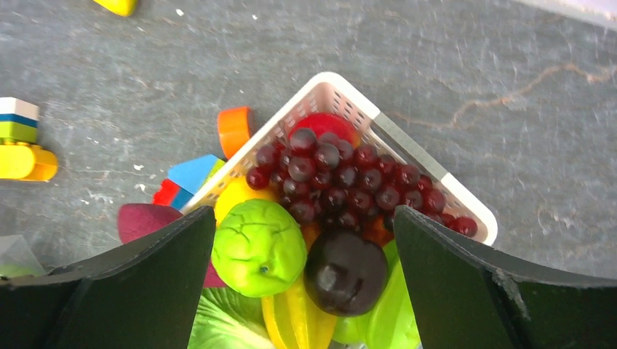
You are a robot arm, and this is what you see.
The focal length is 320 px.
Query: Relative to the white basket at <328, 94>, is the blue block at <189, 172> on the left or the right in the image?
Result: Left.
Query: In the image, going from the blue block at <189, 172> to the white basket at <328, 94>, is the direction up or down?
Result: Up.
